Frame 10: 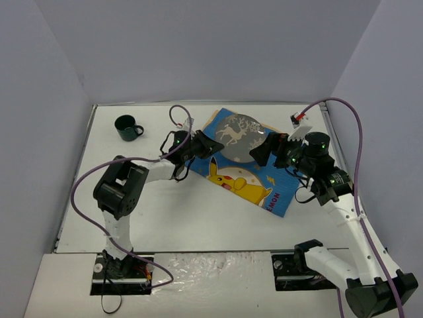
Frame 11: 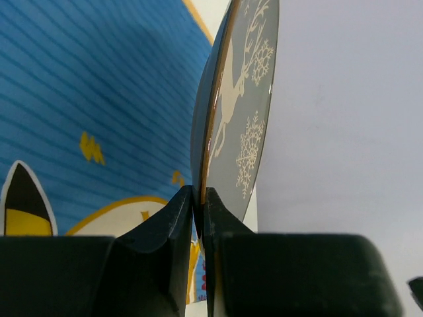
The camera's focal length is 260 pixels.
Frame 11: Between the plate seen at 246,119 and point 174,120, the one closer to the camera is the plate seen at 246,119.
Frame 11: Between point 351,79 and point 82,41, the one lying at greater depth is point 351,79.
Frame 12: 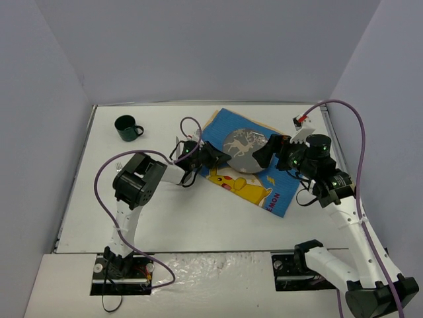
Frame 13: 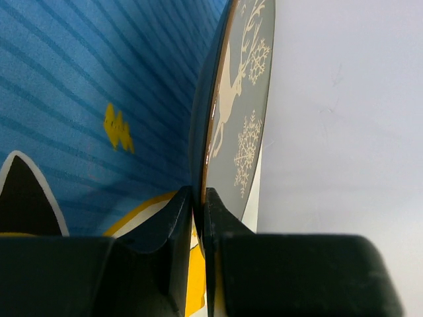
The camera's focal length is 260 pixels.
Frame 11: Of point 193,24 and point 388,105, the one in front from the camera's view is point 193,24.
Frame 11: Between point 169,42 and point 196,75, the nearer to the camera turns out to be point 169,42.
